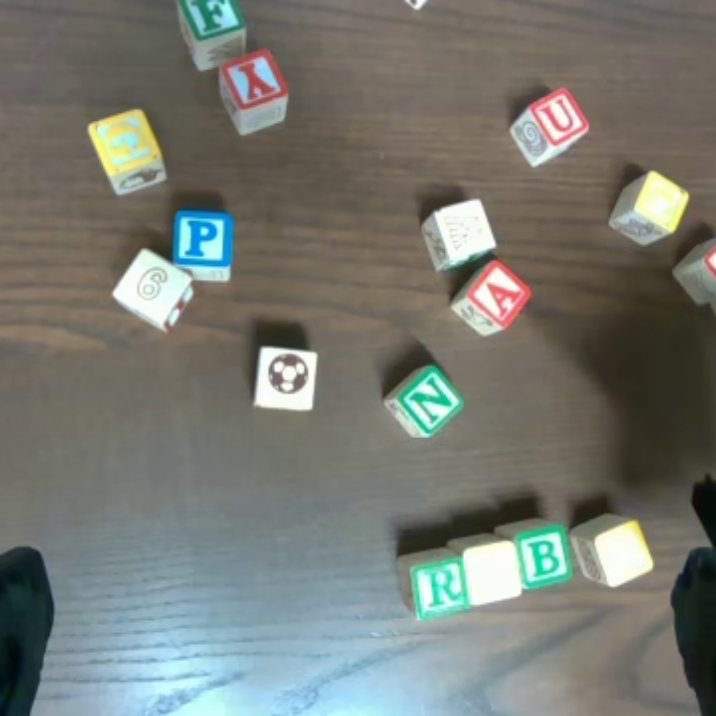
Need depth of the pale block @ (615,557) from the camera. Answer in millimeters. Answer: I'd estimate 360 mm.
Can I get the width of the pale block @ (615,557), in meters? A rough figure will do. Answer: Probably around 0.04 m.
